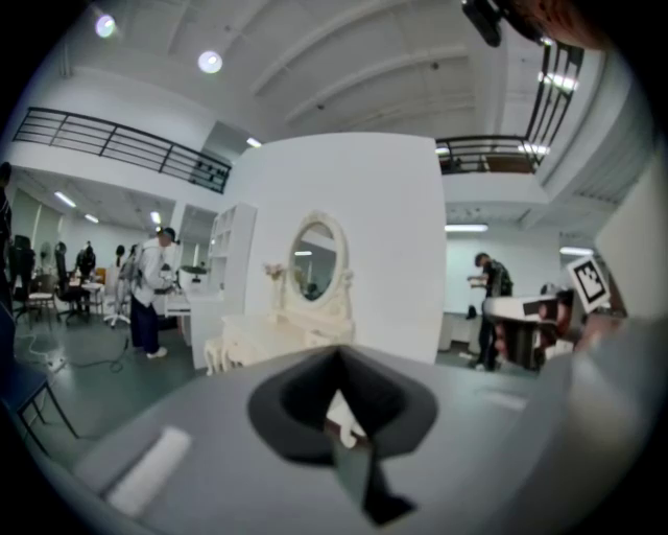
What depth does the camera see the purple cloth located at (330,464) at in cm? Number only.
not in frame
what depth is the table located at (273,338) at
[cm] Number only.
79.8
